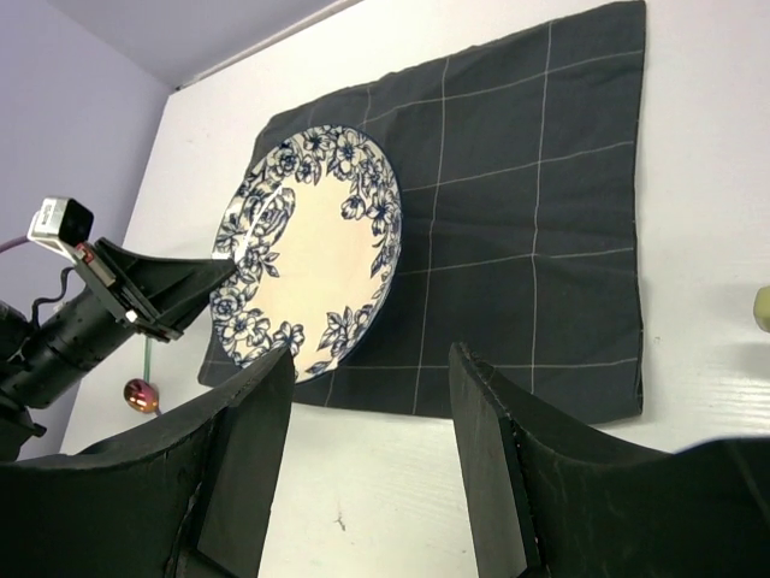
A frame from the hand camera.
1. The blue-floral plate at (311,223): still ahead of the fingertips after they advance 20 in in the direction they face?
no
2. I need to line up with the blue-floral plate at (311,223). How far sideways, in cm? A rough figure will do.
Looks like 6 cm left.
